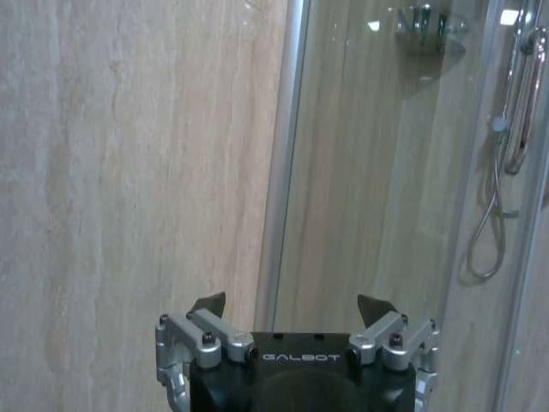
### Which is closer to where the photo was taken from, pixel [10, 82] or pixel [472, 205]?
Pixel [10, 82]

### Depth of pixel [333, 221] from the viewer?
58.9 centimeters

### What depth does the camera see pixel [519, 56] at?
40.5 centimeters

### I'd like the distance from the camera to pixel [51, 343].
38.4 centimeters

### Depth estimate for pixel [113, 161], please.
40.7 centimeters

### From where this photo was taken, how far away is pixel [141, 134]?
43.0 centimeters

